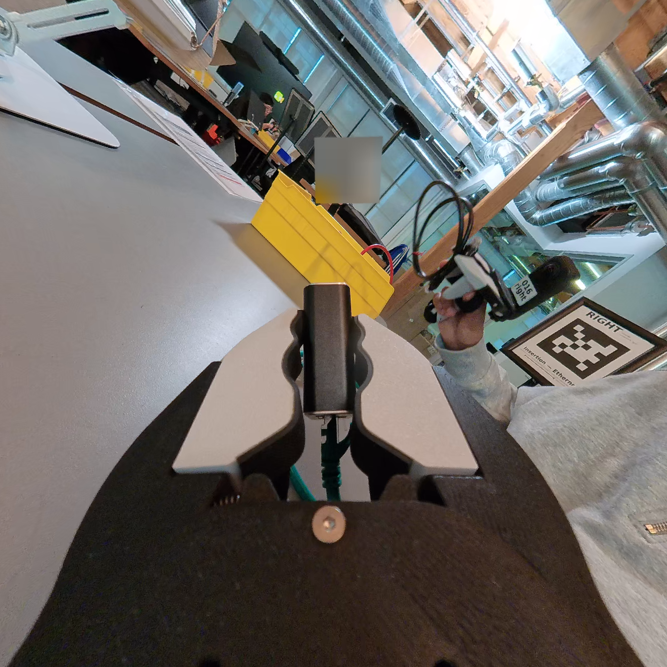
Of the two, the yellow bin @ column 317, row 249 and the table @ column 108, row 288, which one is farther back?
yellow bin
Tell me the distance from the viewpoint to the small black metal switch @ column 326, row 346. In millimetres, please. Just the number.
116
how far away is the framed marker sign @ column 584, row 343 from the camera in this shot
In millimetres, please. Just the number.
826
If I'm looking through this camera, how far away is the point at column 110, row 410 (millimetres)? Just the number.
127
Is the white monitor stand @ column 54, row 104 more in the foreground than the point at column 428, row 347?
yes
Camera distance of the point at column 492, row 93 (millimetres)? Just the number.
3852
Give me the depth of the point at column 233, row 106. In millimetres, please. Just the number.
3645
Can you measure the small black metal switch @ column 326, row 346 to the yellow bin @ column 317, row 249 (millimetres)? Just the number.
407
